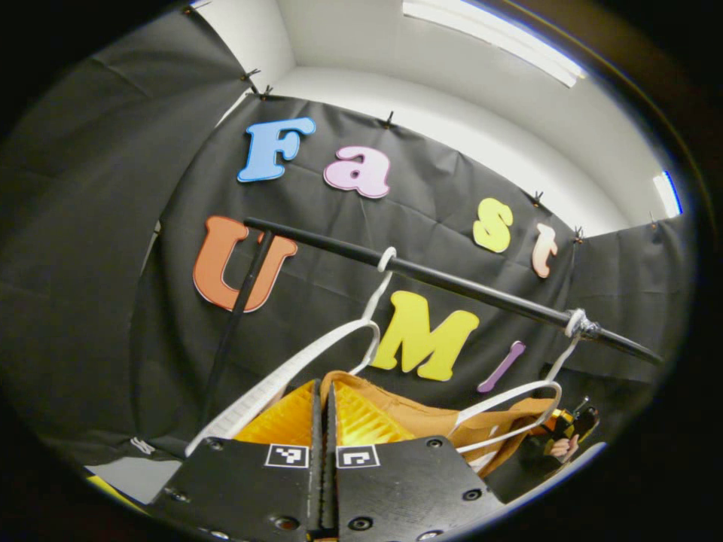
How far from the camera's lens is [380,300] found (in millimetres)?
684

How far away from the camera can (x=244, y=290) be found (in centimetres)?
29.0

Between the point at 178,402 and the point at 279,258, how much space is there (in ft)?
2.43

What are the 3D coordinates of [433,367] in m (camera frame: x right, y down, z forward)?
(0.245, 0.353, 0.707)

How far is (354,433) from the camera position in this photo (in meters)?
0.08

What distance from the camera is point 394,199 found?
0.74 m

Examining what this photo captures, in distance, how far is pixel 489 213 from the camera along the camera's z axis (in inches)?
30.69

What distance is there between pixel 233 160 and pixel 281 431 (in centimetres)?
86.0

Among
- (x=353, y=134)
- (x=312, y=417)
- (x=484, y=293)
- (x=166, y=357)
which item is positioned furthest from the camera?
(x=353, y=134)

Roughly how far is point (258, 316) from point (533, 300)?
993mm

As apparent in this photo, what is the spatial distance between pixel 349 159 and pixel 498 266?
0.67 metres

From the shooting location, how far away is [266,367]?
0.62 meters

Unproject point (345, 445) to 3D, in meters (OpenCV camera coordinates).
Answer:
(-0.003, 0.074, 0.068)

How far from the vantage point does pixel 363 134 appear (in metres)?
0.77

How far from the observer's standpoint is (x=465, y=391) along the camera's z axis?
0.74 metres

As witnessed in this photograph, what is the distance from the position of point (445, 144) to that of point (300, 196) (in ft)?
2.22

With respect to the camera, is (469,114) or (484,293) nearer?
(484,293)

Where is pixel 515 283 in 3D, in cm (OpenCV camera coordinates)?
(57.6, 4.8, 76.2)

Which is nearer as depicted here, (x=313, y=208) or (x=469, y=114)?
(x=313, y=208)

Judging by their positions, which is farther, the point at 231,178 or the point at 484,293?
the point at 231,178

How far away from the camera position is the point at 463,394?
0.74 m

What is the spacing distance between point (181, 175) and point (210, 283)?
0.42 meters

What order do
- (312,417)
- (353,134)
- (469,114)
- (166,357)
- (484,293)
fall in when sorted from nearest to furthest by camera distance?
(312,417)
(484,293)
(166,357)
(353,134)
(469,114)
